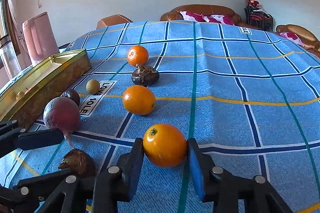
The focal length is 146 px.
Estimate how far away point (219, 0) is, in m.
2.630
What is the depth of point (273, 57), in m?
0.262
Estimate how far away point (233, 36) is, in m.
0.335
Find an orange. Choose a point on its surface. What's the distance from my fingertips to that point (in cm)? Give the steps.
Where the fingertips would meet: pixel (165, 144), depth ≈ 12.9 cm
Orange: pixel (165, 145), depth ≈ 9.8 cm
Ahead = object depth − fingertip depth = 9.8 − 12.9 = -3.1 cm
Right of the fingertips ≈ 0.0 cm
Down from the fingertips ≈ -0.8 cm
Distance = √(ahead² + right² + down²) = √((-3.1)² + 0.0² + (-0.8)²) = 3.2 cm
